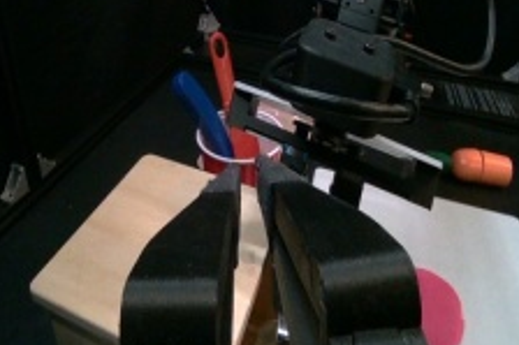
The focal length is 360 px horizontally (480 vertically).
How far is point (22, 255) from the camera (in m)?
0.42
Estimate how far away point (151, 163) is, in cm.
35.1
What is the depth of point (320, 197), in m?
0.10
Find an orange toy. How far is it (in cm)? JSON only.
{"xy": [483, 167], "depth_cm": 50.1}
